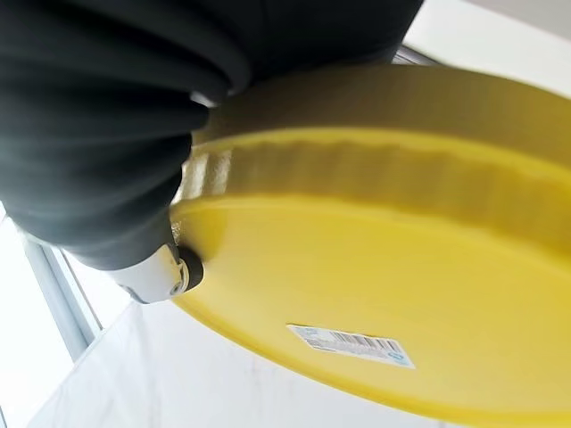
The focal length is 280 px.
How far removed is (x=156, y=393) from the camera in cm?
74.2

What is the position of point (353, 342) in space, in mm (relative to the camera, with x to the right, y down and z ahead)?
(46, 64, 157)

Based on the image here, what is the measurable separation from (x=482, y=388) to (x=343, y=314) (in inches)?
3.54

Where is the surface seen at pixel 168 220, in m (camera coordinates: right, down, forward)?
(-0.030, -0.002, 0.082)

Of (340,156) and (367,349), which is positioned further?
(367,349)

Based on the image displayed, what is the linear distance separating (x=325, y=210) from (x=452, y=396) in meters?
0.181

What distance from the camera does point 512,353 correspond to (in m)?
0.111

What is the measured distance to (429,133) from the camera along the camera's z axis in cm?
5.6

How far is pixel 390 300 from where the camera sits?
110 mm

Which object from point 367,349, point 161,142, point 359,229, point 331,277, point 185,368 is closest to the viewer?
point 161,142

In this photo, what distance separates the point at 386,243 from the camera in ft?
0.275

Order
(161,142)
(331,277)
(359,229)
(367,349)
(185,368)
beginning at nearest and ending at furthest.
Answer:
(161,142) → (359,229) → (331,277) → (367,349) → (185,368)

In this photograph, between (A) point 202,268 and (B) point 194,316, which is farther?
(B) point 194,316

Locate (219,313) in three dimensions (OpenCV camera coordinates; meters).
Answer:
(-0.035, 0.057, 0.187)

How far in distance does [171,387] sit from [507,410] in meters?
0.752

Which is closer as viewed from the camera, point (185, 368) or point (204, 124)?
point (204, 124)

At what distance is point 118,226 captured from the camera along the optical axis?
6.6 cm

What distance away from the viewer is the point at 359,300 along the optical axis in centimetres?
11.7

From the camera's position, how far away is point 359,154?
0.199 feet

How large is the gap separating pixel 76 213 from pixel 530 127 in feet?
0.304

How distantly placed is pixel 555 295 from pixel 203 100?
0.107 m

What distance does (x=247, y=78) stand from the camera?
6.5 cm

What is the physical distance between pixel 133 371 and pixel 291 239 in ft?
2.944
